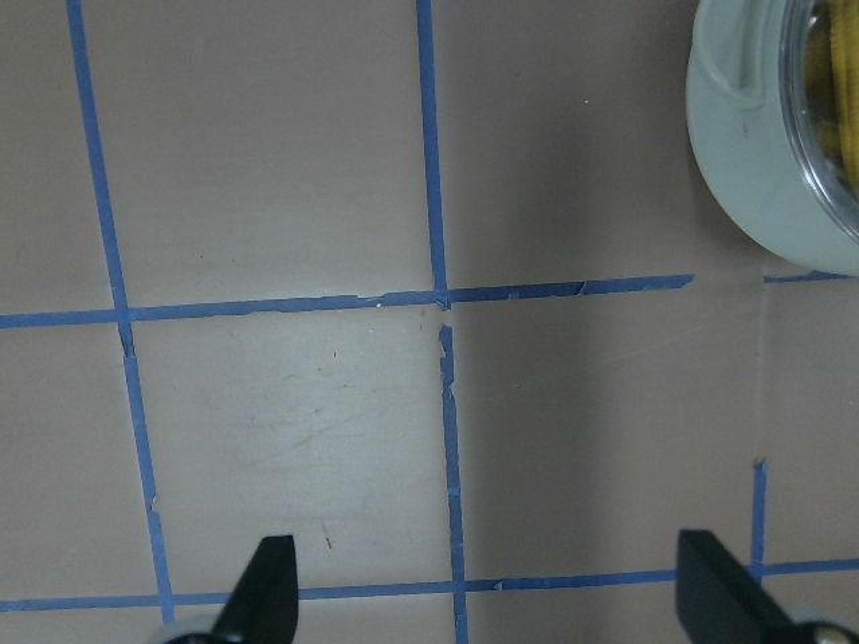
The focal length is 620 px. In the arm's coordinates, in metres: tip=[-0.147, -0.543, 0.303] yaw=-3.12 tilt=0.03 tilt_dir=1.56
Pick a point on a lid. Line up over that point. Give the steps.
Lid: pixel (822, 27)
Going straight down, the gripper lands at: (453, 341)
Offset right in the image: about 0.217 m
Offset up in the image: about 0.197 m
Image right, in the arm's axes = (cos(yaw), sin(yaw)) = (cos(-3.12), sin(-3.12)) = (-1.000, -0.022)
Image up, in the arm's axes = (-sin(yaw), cos(yaw)) = (0.022, -1.000)
Move = offset right * image right + offset up * image up = 0.217 * (-1.000, -0.022) + 0.197 * (0.022, -1.000) = (-0.213, -0.202) m
Target = tip + move = (-0.147, -0.543) + (-0.213, -0.202) = (-0.360, -0.745) m
Length of the move = sqrt((-0.213)^2 + (-0.202)^2) = 0.294 m
Already lined up (within 0.02 m)? 0.294 >= 0.02, so no
